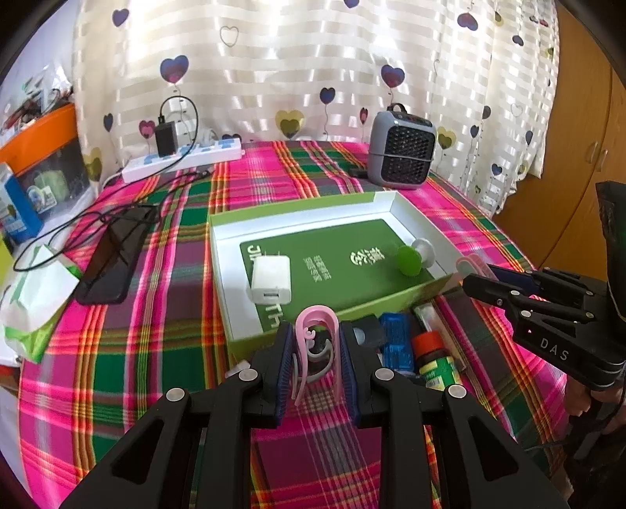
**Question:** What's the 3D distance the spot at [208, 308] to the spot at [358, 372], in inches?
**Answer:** 6.1 inches.

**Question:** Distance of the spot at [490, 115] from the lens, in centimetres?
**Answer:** 55.6 centimetres.

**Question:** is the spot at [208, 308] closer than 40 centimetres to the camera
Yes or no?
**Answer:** Yes.

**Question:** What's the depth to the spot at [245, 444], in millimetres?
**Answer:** 50 millimetres.

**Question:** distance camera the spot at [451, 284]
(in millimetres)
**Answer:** 220 millimetres.

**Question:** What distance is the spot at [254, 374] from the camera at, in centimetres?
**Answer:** 7.5 centimetres.

